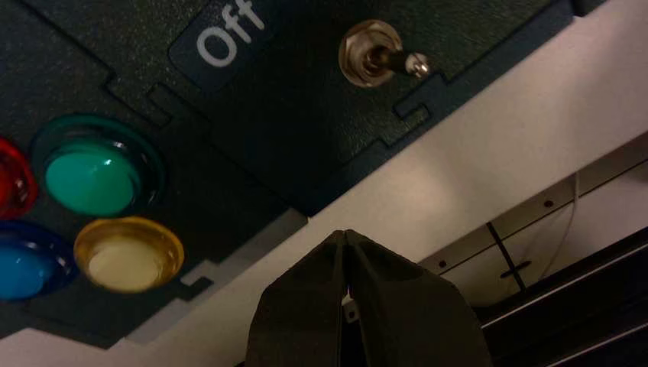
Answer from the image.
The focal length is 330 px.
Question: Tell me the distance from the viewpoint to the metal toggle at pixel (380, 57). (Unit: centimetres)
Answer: 8.4 cm.

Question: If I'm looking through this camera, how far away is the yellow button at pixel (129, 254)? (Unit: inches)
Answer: 4.1 in.

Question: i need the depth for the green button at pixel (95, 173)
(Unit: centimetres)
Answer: 8.5 cm.

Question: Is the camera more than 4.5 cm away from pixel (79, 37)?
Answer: Yes.

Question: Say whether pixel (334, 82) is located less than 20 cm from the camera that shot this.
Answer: Yes.

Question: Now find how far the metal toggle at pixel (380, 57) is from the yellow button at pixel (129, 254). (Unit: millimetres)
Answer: 96 mm.

